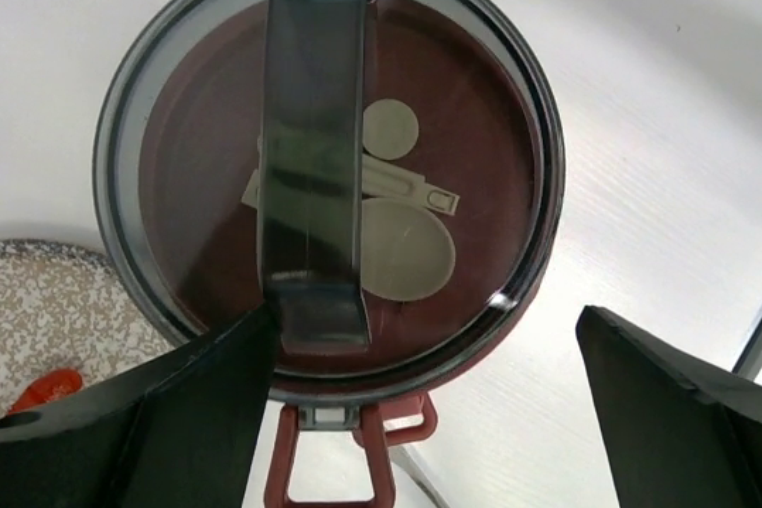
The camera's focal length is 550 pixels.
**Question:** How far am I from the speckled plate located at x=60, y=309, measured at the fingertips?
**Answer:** 35.9 cm.

